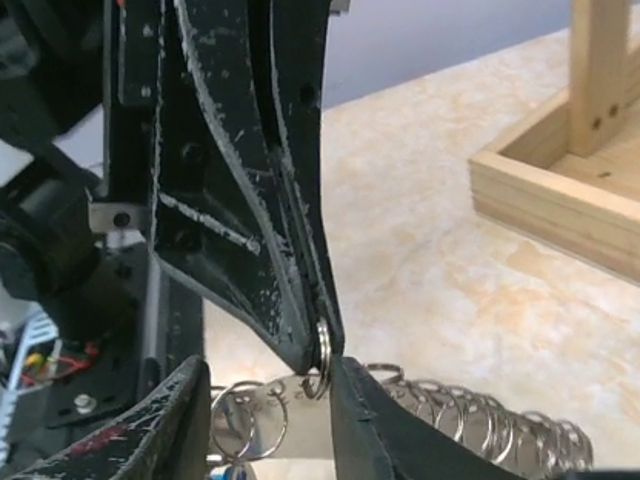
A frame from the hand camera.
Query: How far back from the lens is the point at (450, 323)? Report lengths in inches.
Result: Its depth is about 15.9 inches.
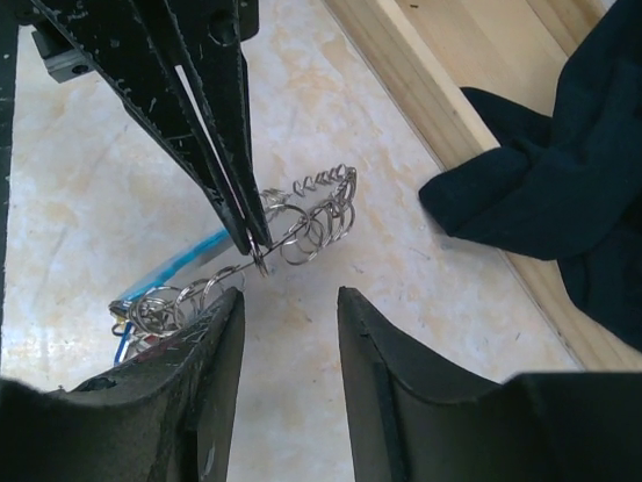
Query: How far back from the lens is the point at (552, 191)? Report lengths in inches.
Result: Its depth is about 12.0 inches.
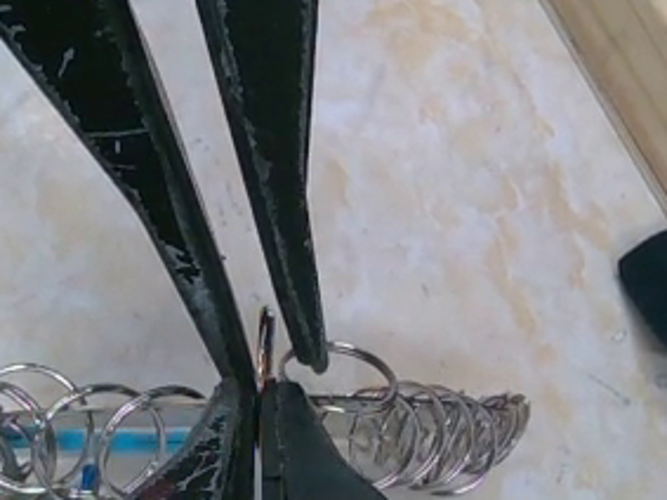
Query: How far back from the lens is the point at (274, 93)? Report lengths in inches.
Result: Its depth is about 5.1 inches.
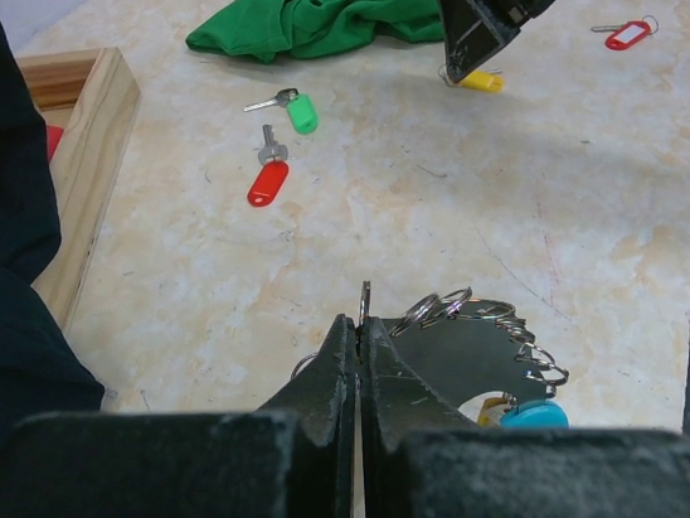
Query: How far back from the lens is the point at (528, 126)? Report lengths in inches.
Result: Its depth is about 15.9 inches.
